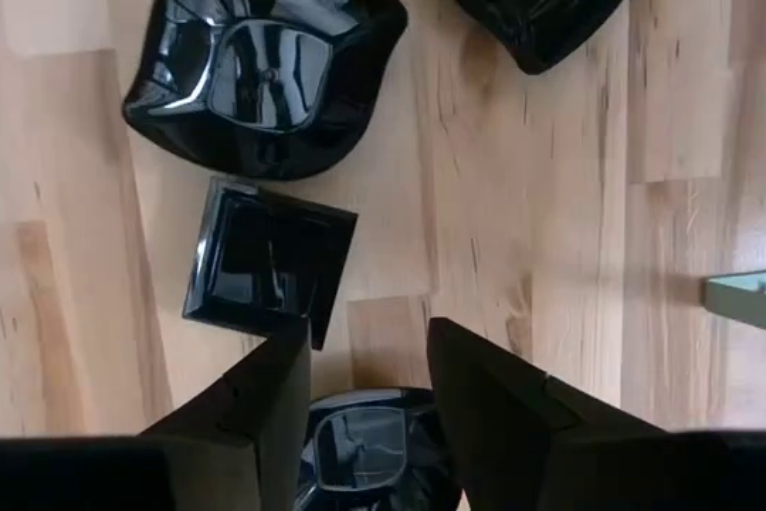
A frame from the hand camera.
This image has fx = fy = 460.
After mirroring the image top-to-bottom, is the wavy-edged plate at pixel 264,64 on the left or right side?
=> Left.
Is the horizontal gap from the wavy-edged plate at pixel 264,64 to the right edge bigger than half the image width?
=> Yes.
